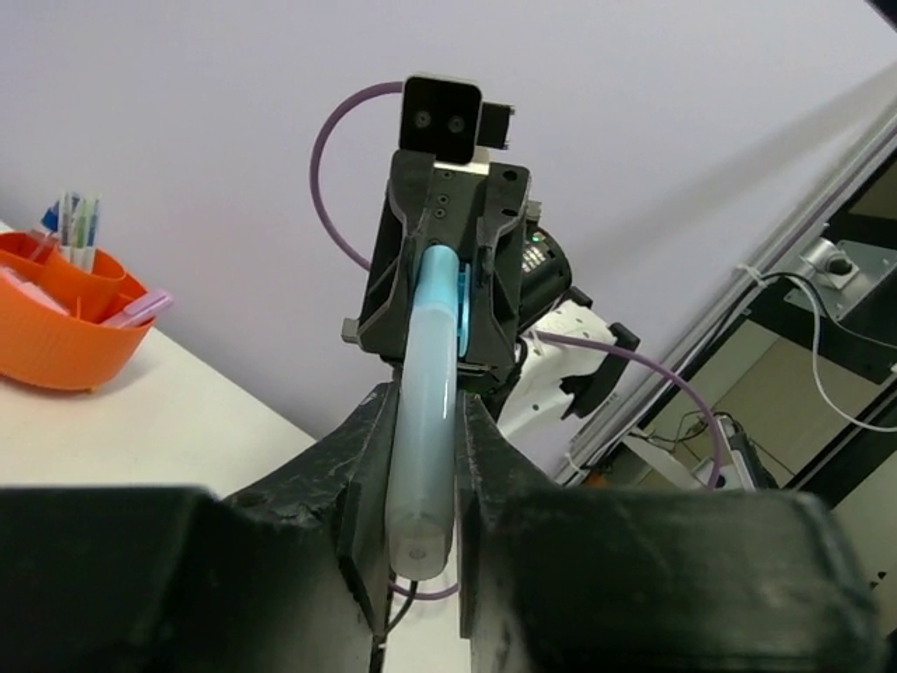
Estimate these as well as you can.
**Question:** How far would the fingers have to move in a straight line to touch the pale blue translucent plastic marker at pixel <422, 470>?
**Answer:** Around 0.033 m, I'd say.

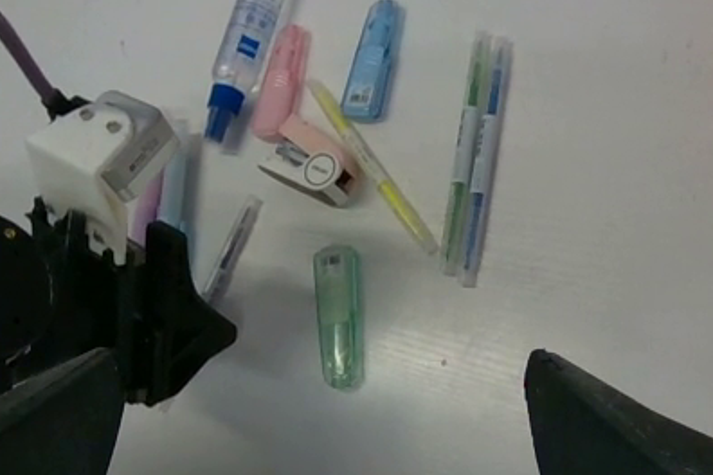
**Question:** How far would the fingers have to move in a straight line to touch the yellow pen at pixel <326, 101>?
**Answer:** Around 0.339 m, I'd say.

